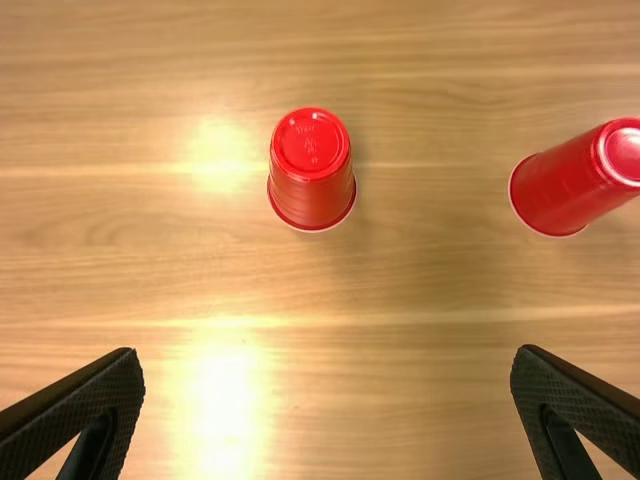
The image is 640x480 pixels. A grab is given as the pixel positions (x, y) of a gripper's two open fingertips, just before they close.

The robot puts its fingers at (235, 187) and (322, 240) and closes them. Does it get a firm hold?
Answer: No

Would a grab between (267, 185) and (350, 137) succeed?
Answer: Yes

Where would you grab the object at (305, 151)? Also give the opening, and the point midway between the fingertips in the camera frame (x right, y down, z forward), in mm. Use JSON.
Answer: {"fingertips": [[261, 169], [359, 170]], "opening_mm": 84, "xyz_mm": [-11, -58, 335]}

